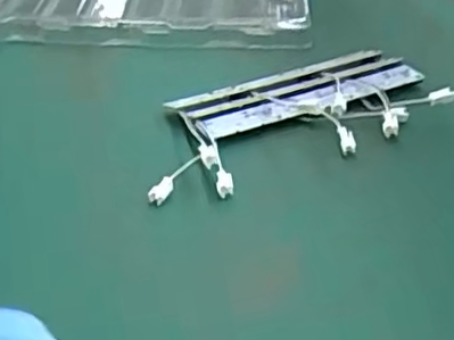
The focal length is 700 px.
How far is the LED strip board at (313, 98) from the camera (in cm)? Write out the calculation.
Edges: (204, 130), (421, 75)
Actual span ≈ 17.5 cm
Span in the image = √((421 - 204)² + (130 - 75)²) = 224 px
Depth = focal length · actual span / span in the image = 700 · 17.5 / 224 = 54.7 cm
